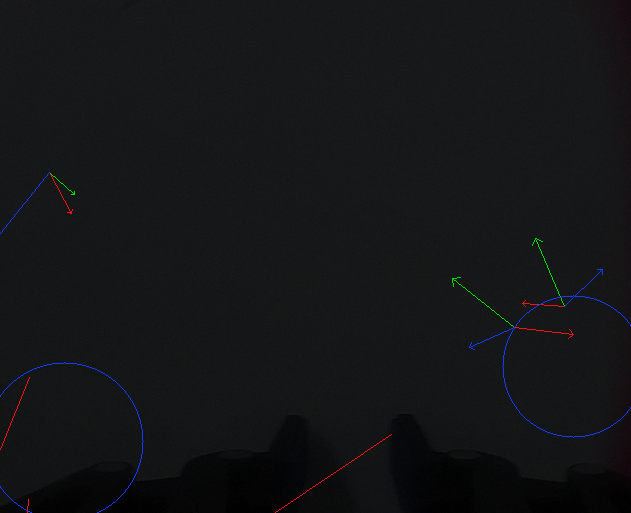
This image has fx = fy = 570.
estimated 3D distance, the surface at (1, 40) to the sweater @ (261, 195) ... 22.8 cm
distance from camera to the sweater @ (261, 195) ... 17.3 cm
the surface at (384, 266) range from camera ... 15.2 cm
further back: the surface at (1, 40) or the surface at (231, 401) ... the surface at (1, 40)
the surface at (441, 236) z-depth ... 15.2 cm
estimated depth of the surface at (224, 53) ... 20.9 cm
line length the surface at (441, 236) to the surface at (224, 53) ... 11.7 cm
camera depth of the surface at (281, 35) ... 20.4 cm
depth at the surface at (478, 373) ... 13.3 cm
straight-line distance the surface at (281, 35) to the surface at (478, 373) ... 14.4 cm
